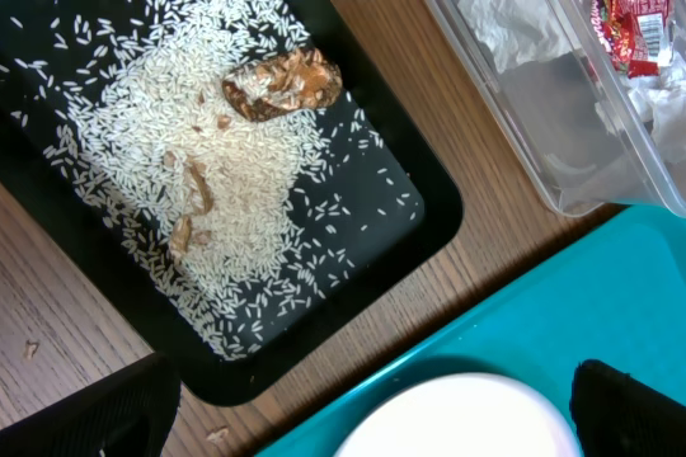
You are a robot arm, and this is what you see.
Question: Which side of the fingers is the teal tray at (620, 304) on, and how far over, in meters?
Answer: right by 0.189 m

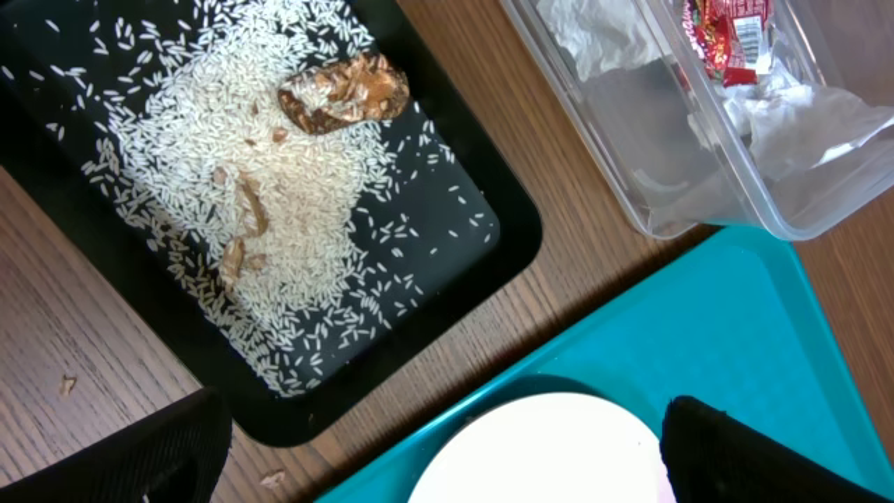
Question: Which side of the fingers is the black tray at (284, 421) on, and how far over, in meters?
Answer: left by 0.087 m

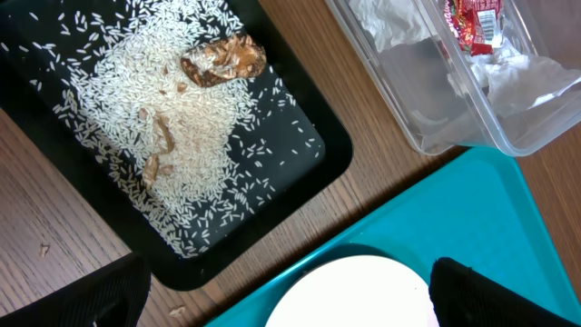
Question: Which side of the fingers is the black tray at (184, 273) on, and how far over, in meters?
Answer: left by 0.088 m

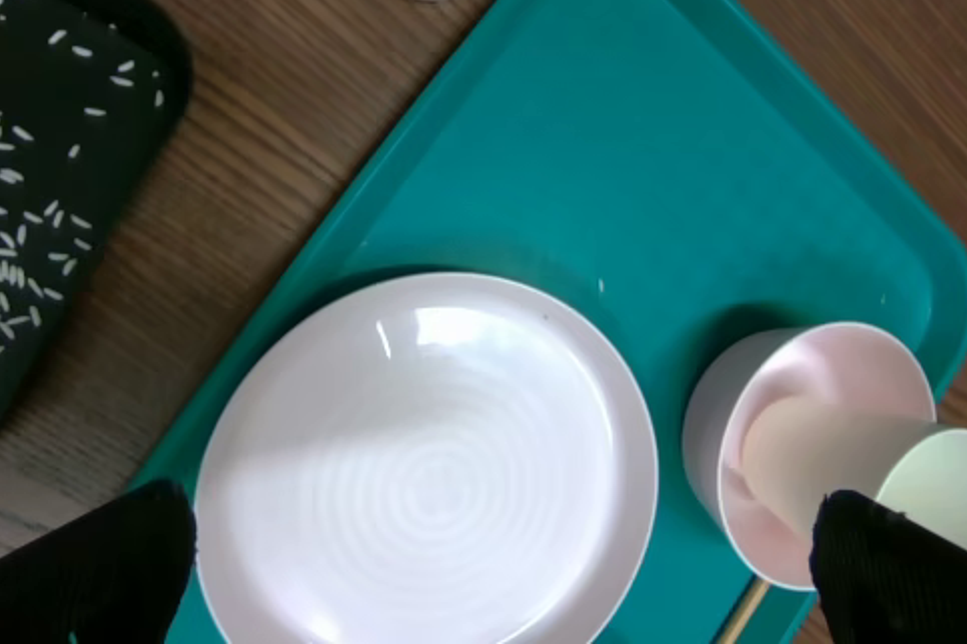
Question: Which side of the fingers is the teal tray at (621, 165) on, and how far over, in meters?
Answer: right by 0.052 m

